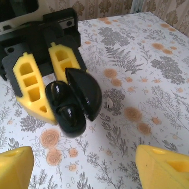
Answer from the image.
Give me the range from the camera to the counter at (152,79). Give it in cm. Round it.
45

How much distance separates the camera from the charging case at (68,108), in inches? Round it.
4

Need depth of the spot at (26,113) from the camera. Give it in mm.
348

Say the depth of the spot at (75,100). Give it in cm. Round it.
12

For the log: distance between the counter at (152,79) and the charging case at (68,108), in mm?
395

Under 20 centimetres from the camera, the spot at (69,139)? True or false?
false

